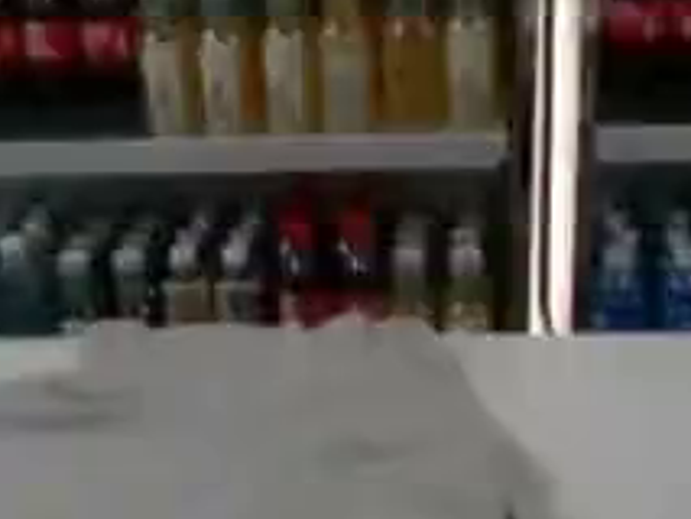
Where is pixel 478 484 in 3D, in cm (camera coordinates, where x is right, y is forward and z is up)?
(5.2, 41.2, -8.8)

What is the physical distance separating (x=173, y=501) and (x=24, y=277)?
1031mm

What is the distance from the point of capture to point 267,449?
0.446 metres

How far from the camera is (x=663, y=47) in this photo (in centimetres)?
123.3

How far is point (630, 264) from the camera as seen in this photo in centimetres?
129.0

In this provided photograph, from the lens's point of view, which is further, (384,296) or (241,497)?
(384,296)

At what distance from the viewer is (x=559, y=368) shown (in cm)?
50.8

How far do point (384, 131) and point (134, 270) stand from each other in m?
0.361

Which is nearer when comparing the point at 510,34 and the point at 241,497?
the point at 241,497

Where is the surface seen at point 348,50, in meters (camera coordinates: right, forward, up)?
(0.004, 1.258, 0.235)

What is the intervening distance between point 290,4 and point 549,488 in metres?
0.949

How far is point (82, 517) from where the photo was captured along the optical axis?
40.3 cm

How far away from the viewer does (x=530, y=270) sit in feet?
3.989

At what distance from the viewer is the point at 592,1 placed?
3.665 ft

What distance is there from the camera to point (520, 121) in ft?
3.970

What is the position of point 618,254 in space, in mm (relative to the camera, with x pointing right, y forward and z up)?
(324, 1289, 4)

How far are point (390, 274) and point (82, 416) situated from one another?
885 mm

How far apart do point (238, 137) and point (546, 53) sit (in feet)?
1.243

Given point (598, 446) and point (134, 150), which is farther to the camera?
point (134, 150)

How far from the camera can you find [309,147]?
1275 millimetres

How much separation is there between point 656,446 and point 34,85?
1.075 m
